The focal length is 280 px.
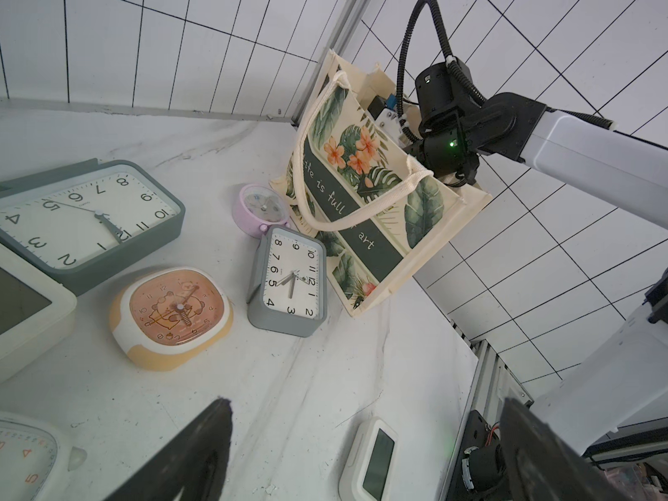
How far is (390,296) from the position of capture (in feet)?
1.83

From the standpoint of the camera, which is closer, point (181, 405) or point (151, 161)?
point (181, 405)

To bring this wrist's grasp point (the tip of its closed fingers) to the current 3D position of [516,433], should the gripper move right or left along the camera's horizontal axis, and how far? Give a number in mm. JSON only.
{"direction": "right", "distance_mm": 44}

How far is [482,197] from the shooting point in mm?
355

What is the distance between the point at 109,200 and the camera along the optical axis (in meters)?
0.34

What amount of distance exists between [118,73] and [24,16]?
0.330 feet

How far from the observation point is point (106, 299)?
1.026 ft

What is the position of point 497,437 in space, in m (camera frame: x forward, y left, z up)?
(0.477, -0.293, -0.313)

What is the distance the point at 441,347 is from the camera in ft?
1.82

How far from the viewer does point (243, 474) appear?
286 mm

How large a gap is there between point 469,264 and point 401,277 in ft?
1.01

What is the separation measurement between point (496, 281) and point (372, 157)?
0.43 m

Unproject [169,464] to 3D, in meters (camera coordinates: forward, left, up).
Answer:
(0.071, 0.039, -0.048)

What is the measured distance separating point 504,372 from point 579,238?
32.1 centimetres

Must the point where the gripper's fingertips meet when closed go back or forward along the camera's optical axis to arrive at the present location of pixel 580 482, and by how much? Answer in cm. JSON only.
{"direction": "back", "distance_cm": 3.8}

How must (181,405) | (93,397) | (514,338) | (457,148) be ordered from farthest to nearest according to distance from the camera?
(514,338) → (457,148) → (181,405) → (93,397)

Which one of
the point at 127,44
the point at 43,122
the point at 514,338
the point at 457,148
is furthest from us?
the point at 514,338

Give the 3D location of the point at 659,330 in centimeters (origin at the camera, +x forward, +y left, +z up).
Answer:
(23.6, -30.7, -7.0)

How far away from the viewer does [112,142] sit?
0.42 meters

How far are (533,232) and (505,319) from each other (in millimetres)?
197

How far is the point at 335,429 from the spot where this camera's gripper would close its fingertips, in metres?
0.31

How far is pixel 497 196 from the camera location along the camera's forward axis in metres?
0.55

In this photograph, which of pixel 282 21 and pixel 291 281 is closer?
pixel 291 281

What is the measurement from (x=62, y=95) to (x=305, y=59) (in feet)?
1.43

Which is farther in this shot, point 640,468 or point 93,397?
point 640,468

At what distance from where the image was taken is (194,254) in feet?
1.28

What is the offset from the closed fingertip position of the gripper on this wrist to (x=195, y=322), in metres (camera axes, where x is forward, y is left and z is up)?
(0.215, 0.152, -0.020)
